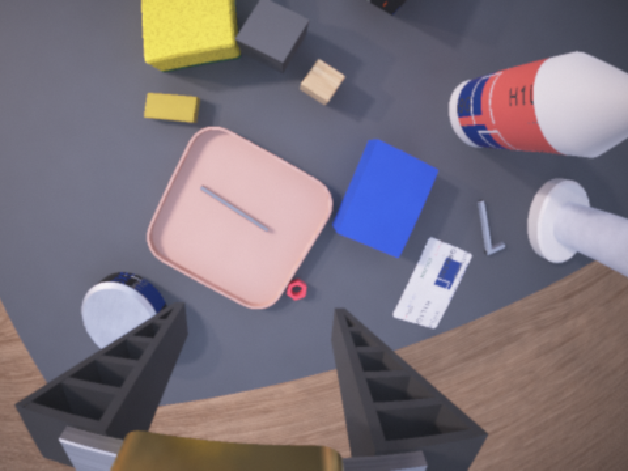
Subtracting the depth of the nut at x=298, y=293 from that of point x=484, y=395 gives 1023 mm.
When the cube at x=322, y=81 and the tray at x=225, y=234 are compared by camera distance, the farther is the tray.
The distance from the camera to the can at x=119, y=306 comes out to 266 mm.
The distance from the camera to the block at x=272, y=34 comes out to 218 mm.
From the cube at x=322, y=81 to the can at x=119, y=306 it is 256 mm.
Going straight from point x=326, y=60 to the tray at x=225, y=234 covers 173 mm.
